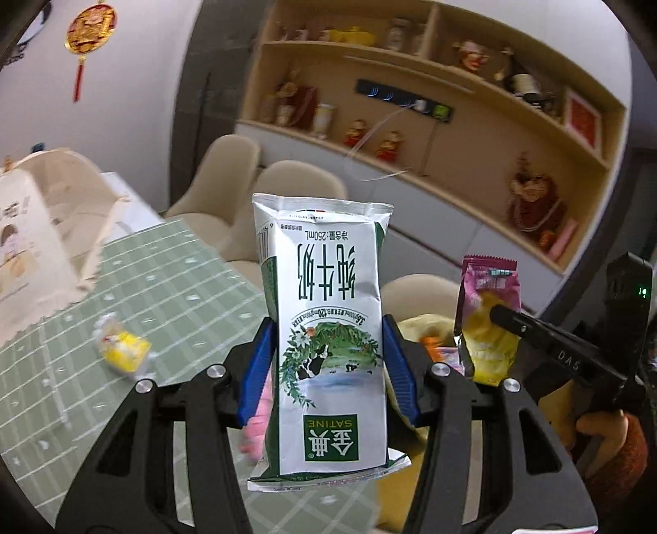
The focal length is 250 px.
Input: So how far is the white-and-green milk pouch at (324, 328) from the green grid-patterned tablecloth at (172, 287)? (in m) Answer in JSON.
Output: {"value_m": 0.416}
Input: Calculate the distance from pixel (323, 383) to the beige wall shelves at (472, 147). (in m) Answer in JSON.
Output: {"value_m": 1.178}
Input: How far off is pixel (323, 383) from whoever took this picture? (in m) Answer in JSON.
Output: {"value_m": 0.101}
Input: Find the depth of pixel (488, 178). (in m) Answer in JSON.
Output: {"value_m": 0.915}
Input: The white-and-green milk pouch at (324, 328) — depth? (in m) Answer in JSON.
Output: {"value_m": 0.111}
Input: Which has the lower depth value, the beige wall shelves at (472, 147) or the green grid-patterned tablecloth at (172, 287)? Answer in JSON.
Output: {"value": "green grid-patterned tablecloth"}
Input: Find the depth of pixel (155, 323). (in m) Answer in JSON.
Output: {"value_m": 0.337}
